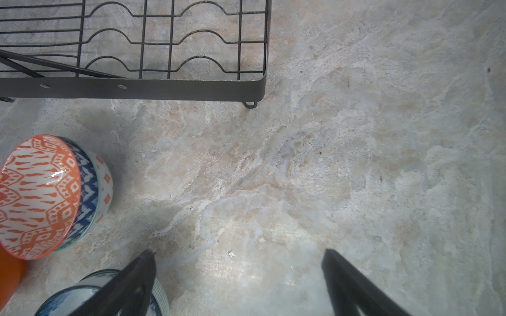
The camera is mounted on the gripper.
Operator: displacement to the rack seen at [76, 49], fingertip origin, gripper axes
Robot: Left by 25.1 centimeters, up by 10.6 centimeters, forward by 24.1 centimeters.
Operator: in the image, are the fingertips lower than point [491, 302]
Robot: No.
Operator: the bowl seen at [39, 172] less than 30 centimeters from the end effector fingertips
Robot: Yes.
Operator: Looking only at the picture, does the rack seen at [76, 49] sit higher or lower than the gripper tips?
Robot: Higher.
